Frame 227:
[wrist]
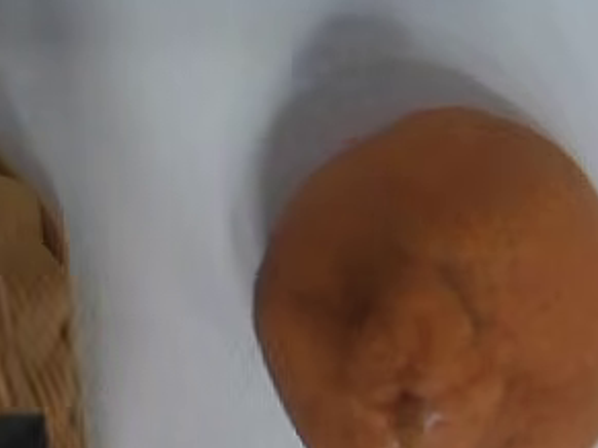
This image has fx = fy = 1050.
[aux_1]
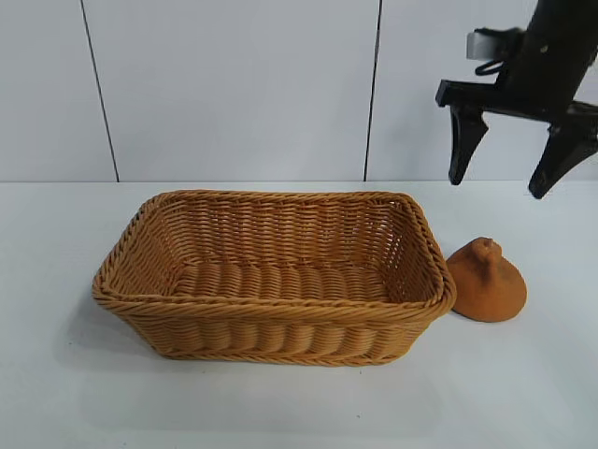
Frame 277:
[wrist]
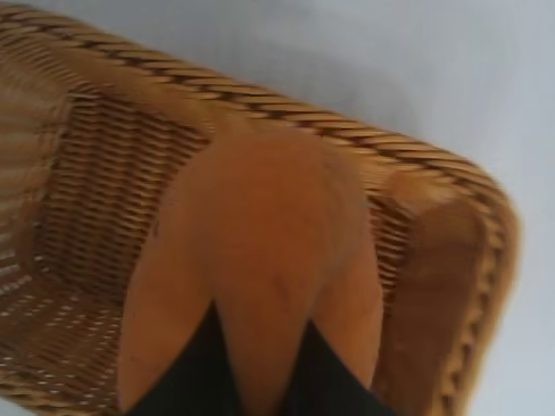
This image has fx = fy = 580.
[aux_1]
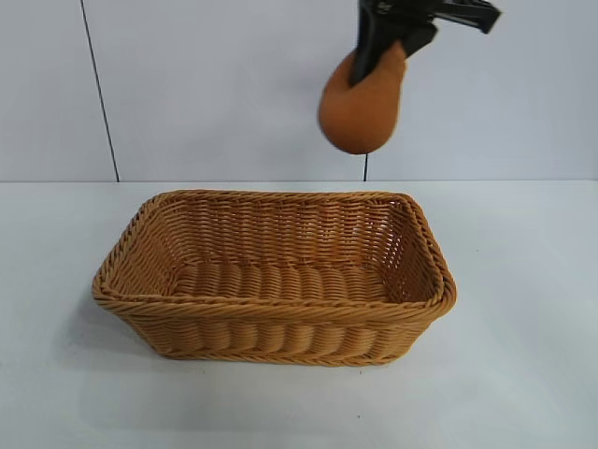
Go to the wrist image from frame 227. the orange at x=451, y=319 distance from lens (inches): 7
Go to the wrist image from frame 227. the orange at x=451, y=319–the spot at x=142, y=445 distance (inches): 4
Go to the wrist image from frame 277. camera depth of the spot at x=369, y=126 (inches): 10
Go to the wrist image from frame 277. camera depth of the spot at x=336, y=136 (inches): 10
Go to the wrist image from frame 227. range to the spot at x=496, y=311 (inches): 8
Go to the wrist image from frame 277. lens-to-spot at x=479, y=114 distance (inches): 13
